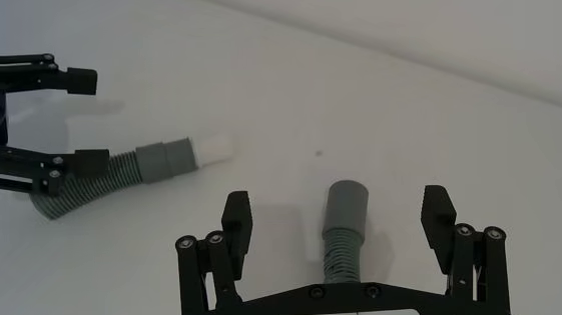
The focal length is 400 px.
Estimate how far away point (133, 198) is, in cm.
28.4
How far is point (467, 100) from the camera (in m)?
0.38
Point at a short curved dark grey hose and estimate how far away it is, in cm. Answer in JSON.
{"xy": [346, 207], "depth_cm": 26.0}
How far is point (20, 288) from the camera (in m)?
0.24
